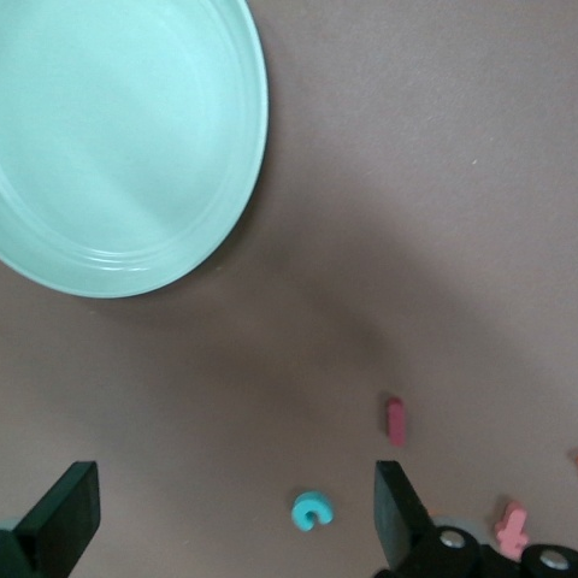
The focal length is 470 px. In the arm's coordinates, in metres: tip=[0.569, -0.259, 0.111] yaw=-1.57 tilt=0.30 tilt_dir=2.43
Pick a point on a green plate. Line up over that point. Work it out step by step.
Green plate: pixel (89, 134)
Spot straight below the gripper: (288, 338)
Error right in the picture ≈ -0.110 m
Error up in the picture ≈ 0.118 m
Picture right, in the arm's axes = (cos(yaw), sin(yaw)) = (cos(-1.57), sin(-1.57)) = (0.001, -1.000)
Picture up, in the arm's axes = (-sin(yaw), cos(yaw)) = (1.000, 0.001)
Move = error right × picture right + error up × picture up = -0.110 × (0.001, -1.000) + 0.118 × (1.000, 0.001) = (0.118, 0.110) m
New position = tip + move = (0.569, -0.259) + (0.118, 0.110) = (0.687, -0.149) m
Length of the move = √(0.118² + 0.110²) = 0.161 m
Lined up to begin with (within 0.02 m)? 0.161 ≥ 0.02, so no
